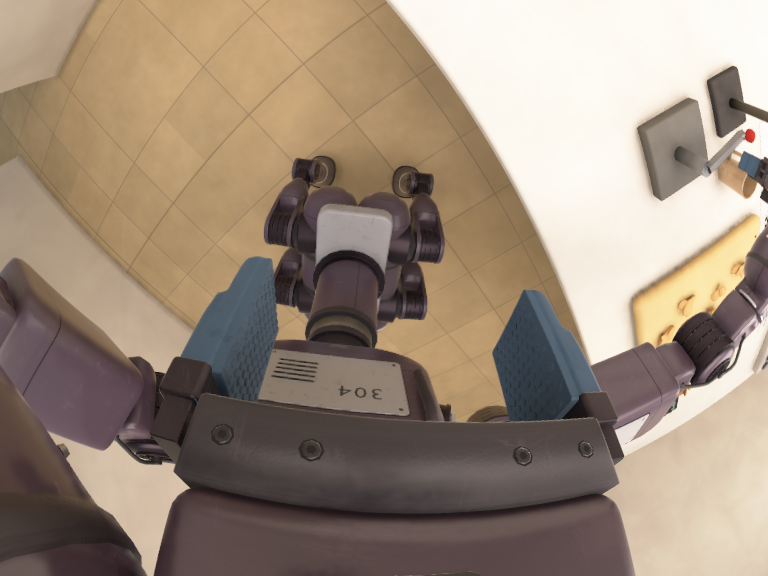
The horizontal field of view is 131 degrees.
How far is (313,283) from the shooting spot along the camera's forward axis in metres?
0.905

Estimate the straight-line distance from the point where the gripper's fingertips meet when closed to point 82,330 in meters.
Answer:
0.282

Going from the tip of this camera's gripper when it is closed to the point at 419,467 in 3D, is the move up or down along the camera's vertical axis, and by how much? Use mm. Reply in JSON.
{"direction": "down", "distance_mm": 25}

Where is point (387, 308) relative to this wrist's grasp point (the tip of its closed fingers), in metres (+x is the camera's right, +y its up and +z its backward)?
(0.006, -0.053, -0.890)

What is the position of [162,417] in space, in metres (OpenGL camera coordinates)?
(-0.051, -0.030, -0.061)

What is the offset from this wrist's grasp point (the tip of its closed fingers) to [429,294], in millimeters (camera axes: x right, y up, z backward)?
(228, -24, -1573)

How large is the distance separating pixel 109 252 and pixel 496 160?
2.138 metres

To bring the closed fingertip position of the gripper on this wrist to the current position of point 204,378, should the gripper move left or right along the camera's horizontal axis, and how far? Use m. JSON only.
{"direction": "left", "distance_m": 0.048}

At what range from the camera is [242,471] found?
0.166 feet

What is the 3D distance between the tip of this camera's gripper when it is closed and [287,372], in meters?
0.337

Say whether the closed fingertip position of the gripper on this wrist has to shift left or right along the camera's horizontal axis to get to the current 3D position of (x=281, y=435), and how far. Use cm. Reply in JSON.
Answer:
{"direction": "left", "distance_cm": 2.4}

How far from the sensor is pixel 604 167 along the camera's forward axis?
545 millimetres

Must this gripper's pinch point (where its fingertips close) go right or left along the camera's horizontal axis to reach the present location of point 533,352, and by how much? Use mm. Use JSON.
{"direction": "right", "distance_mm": 48}

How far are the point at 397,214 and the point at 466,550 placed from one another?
33.13 inches

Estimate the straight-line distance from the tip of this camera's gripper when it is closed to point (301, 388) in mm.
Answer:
305

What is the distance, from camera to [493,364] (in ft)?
6.754

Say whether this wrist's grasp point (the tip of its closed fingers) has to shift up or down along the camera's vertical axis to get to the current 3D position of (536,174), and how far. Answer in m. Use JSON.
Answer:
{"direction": "up", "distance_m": 0.225}

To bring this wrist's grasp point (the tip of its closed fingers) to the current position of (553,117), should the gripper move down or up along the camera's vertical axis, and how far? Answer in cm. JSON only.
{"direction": "up", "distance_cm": 31.6}

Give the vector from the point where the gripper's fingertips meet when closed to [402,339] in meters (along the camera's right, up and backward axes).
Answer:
(0.101, -0.286, -1.775)

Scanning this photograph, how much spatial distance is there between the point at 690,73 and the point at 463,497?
0.864 meters
